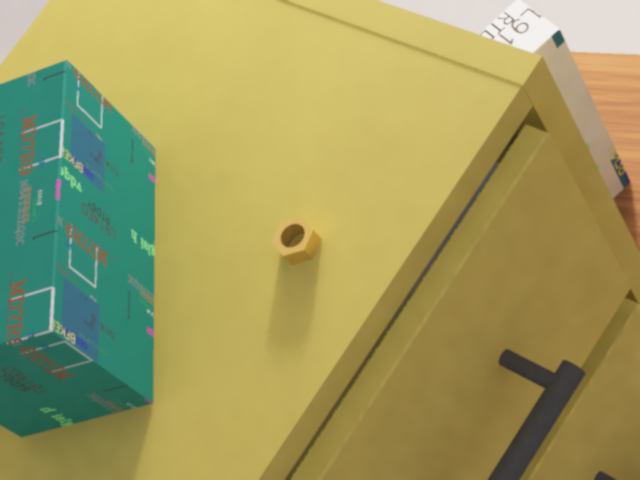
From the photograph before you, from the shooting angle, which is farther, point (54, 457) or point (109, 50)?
point (109, 50)

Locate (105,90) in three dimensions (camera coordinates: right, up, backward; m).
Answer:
(-0.101, 0.071, -0.626)

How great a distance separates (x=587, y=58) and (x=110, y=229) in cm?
50.5

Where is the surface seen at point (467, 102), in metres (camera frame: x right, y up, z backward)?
(0.059, 0.055, -0.532)

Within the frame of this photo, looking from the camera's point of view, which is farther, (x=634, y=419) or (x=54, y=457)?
(x=634, y=419)

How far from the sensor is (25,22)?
8.176 feet

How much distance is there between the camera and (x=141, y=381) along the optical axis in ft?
1.715

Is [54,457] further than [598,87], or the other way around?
[598,87]

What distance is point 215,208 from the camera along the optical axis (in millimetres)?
562

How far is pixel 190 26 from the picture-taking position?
62.2 centimetres

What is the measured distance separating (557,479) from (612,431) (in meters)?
0.049

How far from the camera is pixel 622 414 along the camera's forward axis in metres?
0.692

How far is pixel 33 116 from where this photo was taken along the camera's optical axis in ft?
1.736

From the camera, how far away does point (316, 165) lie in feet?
1.805

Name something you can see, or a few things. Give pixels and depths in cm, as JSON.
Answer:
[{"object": "nut", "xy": [290, 233], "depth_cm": 53.4}]

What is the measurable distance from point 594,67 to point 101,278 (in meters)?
0.520

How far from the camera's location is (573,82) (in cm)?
77.7

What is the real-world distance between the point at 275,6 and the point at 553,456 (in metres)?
0.255
